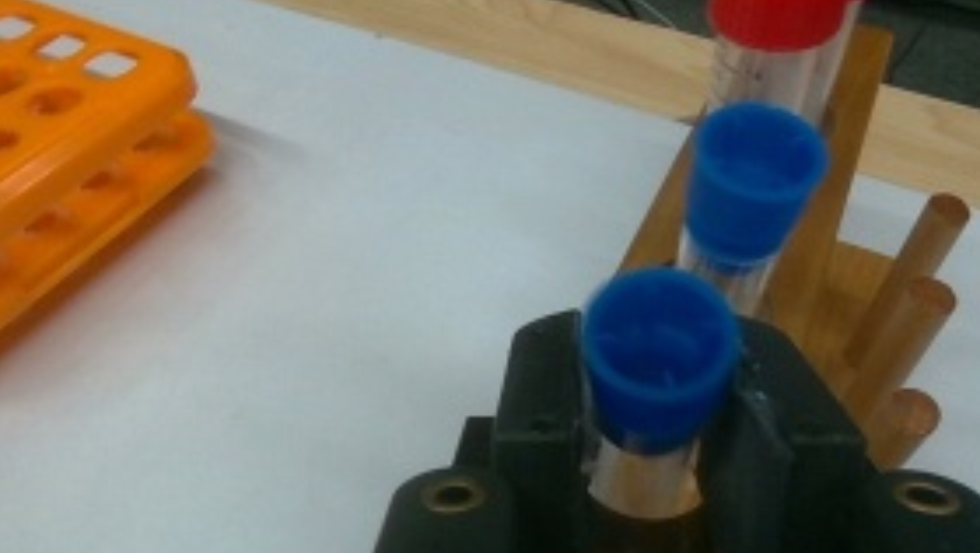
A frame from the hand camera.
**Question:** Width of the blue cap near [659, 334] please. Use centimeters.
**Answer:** 1.6cm

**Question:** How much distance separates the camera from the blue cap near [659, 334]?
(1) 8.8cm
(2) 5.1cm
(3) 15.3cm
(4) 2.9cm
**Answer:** 1

